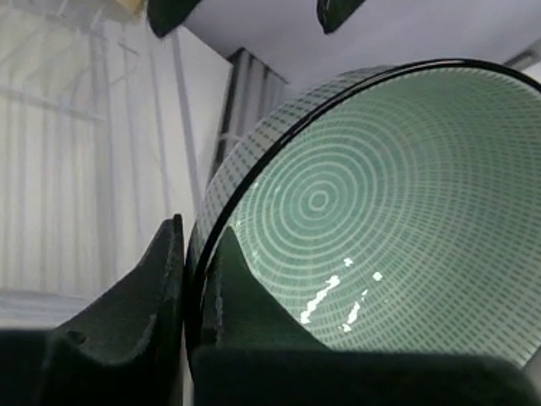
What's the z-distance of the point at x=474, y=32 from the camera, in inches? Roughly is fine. 30 in
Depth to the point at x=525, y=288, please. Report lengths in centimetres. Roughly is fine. 17 cm
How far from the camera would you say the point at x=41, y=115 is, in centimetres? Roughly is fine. 49 cm
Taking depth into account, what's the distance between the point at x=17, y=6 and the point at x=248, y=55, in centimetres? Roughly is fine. 35 cm
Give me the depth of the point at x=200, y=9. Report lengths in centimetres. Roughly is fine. 73 cm
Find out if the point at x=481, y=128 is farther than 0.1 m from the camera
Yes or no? yes
